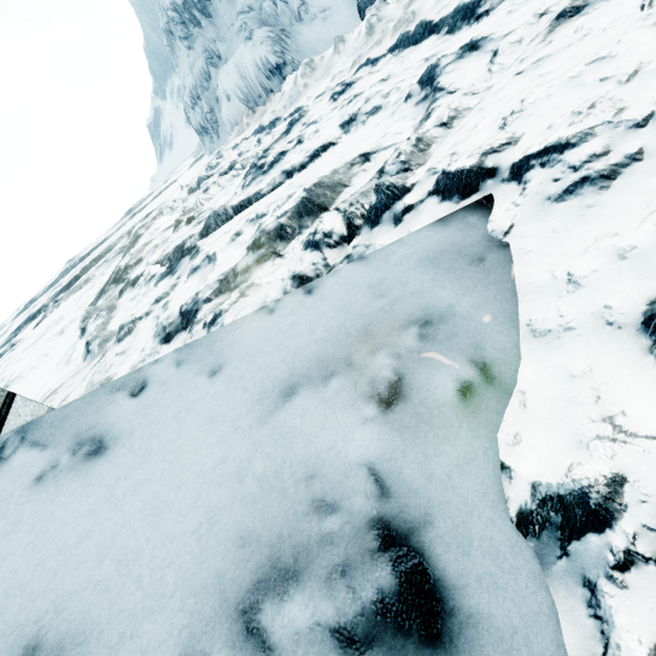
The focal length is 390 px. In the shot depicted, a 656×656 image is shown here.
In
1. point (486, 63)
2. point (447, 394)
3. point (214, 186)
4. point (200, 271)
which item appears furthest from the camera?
point (214, 186)

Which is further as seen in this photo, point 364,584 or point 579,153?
point 579,153

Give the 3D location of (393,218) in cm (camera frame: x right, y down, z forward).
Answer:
(42, -71, 248)

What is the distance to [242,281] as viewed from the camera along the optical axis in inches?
148

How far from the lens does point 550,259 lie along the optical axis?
1.58 m

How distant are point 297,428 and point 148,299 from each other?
5.15 m

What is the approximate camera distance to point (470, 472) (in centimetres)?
115

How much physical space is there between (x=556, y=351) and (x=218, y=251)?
3.94 m

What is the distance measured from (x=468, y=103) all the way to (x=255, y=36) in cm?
1483

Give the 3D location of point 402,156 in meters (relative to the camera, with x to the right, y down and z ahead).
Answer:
(0.62, -1.45, 3.22)

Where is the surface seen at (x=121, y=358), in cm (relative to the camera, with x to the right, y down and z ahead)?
(-237, 34, 432)

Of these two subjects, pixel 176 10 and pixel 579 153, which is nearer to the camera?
pixel 579 153

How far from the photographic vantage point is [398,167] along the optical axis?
3.18 meters

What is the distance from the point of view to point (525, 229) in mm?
1762

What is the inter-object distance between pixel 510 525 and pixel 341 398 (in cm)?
58

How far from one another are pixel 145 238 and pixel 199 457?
33.4ft

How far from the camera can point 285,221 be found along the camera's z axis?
3.83 meters

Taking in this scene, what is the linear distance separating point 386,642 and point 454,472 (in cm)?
46

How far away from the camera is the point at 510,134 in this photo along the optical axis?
227cm

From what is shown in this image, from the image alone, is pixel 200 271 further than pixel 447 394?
Yes

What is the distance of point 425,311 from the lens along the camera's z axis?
158 centimetres

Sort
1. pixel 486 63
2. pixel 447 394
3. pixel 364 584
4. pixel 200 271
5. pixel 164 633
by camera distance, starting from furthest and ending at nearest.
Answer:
pixel 200 271 → pixel 486 63 → pixel 447 394 → pixel 164 633 → pixel 364 584

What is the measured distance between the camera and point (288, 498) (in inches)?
44.5
